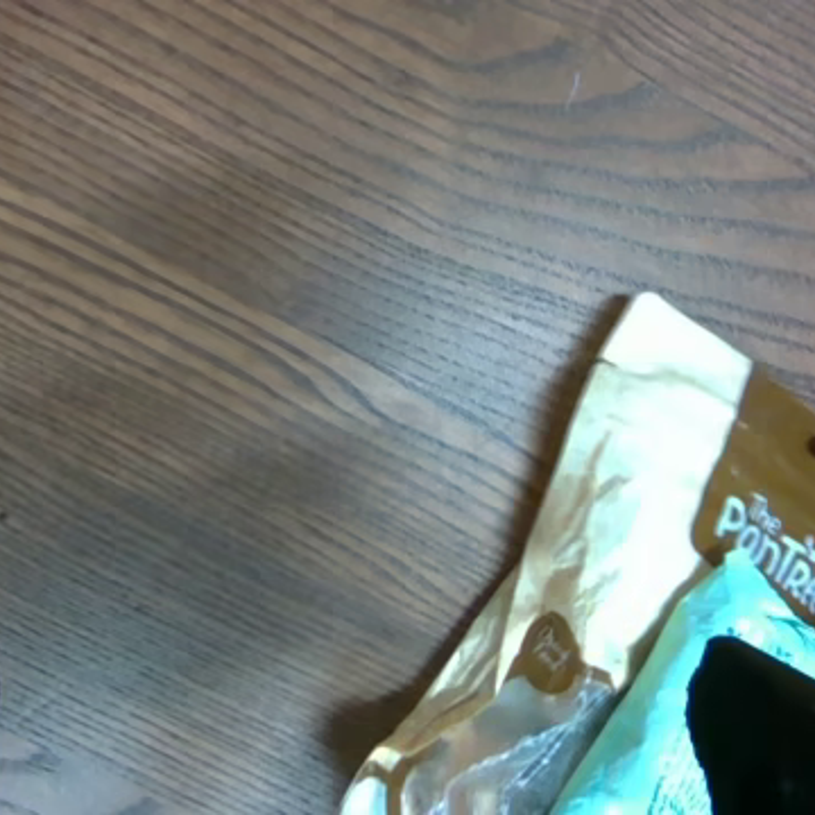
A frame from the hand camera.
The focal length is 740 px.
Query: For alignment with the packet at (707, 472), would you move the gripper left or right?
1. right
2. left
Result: 1
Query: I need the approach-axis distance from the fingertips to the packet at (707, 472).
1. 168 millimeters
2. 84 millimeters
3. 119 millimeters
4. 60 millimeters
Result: 3
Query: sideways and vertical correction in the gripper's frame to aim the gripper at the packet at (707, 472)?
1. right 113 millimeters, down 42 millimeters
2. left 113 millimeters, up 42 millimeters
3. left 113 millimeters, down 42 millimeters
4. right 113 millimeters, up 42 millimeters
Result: 1
